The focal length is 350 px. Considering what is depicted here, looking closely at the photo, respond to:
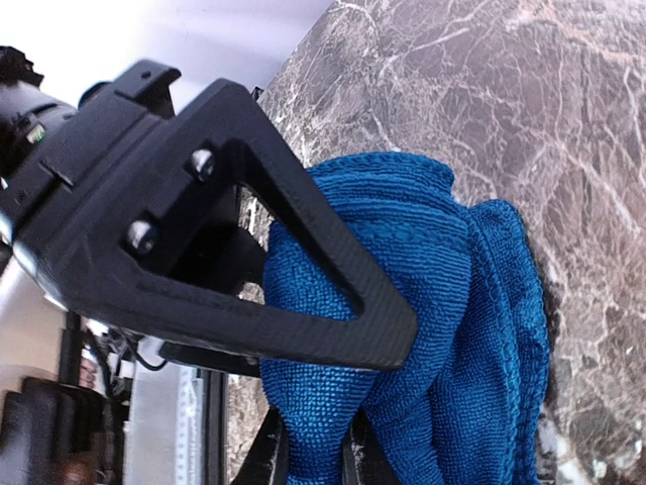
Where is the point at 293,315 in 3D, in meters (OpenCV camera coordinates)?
(-0.004, 0.016, 0.073)

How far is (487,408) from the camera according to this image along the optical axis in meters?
0.08

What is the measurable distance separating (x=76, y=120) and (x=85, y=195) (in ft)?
0.07

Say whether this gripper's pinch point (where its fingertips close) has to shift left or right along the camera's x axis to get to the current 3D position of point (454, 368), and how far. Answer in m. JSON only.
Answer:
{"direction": "right", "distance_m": 0.041}

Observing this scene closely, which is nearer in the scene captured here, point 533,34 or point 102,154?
point 102,154

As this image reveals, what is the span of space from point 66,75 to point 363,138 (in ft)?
1.69

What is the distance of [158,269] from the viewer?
7.7 centimetres

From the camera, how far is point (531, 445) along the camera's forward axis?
2.77 inches

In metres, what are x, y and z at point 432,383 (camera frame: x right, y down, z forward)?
(0.035, 0.042, 0.093)

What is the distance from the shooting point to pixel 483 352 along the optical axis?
3.44 inches

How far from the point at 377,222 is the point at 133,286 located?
0.06 metres

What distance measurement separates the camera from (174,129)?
2.99 inches

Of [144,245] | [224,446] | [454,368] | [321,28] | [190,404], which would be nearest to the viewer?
[144,245]

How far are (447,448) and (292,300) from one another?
6.3cm

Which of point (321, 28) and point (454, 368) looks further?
point (321, 28)

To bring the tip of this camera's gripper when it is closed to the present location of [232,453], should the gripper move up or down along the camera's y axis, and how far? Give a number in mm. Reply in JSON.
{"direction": "down", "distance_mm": 93}

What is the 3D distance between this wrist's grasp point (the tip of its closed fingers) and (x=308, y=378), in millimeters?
29

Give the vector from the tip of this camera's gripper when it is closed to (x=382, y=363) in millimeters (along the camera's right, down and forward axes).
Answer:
(15, -24, -17)

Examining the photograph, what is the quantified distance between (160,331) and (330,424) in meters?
0.04

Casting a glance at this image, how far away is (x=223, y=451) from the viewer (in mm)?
215

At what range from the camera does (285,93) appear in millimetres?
352

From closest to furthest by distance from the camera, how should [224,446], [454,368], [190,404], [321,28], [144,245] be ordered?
1. [144,245]
2. [454,368]
3. [224,446]
4. [190,404]
5. [321,28]

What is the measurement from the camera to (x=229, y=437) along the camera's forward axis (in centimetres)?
21.4

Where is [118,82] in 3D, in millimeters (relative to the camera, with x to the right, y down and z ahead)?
(-54, -44, 78)

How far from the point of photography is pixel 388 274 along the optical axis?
0.279 feet

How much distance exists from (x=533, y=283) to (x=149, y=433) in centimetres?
49.5

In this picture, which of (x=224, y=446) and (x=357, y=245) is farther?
(x=224, y=446)
